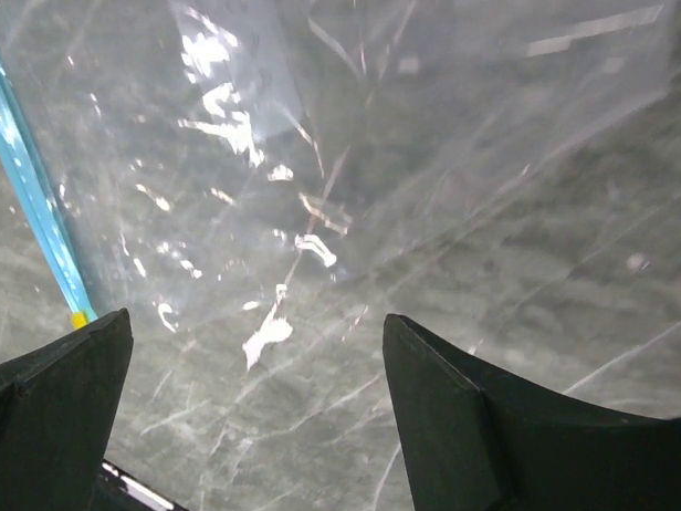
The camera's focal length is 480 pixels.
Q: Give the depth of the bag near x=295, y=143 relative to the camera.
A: I'd estimate 201 mm.
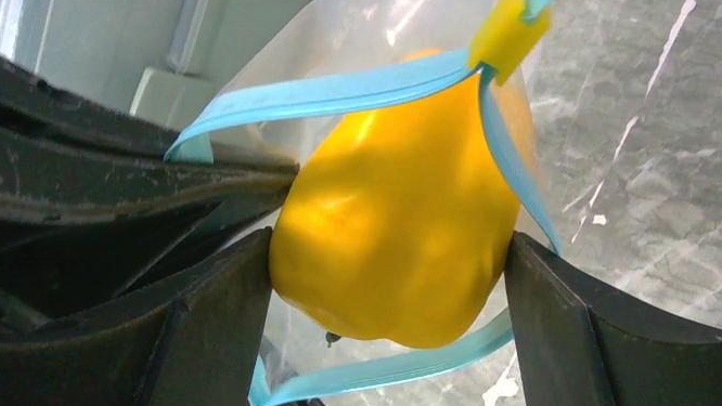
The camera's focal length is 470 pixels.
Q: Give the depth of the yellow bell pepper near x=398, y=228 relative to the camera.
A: I'd estimate 125 mm.
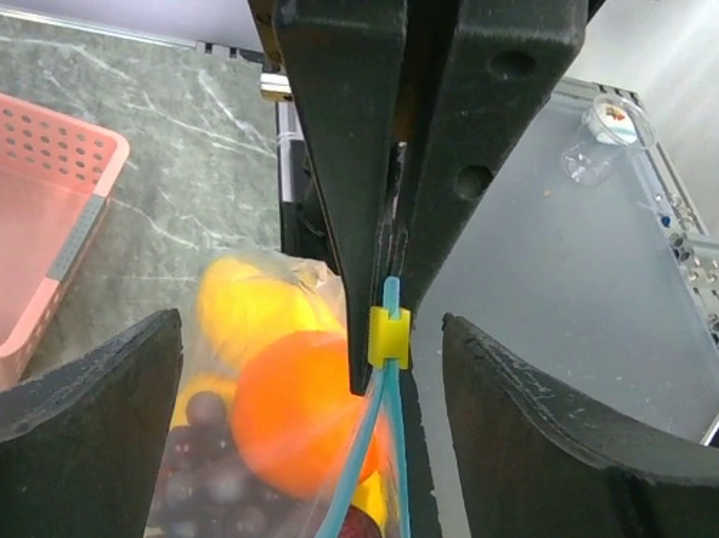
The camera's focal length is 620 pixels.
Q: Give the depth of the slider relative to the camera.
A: I'd estimate 155 mm.
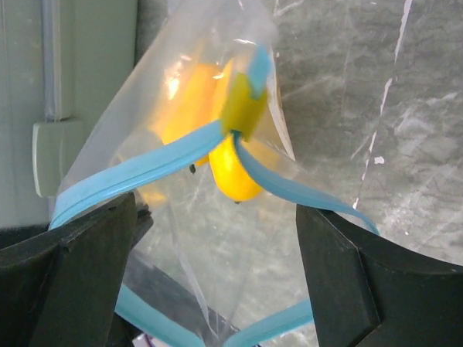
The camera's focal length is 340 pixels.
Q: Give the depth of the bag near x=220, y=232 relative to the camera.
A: I'd estimate 396 mm.
